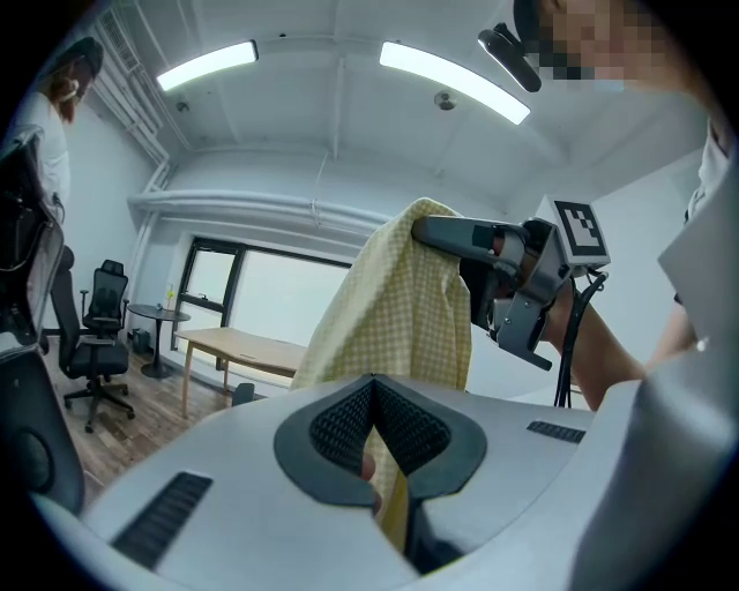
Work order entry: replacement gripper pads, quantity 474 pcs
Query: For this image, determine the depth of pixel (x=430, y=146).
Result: Around 1.84 metres
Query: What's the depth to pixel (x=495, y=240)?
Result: Around 0.13 metres
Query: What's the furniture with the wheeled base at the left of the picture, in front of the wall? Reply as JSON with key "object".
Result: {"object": "office chair"}
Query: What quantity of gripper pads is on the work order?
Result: 474 pcs
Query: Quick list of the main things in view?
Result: checkered cloth, grippers, office chairs, tables, ceiling lights, pipes, window, people
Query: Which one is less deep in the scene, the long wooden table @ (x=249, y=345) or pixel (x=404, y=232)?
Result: Pixel (x=404, y=232)
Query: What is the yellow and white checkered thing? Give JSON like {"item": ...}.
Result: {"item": "cloth"}
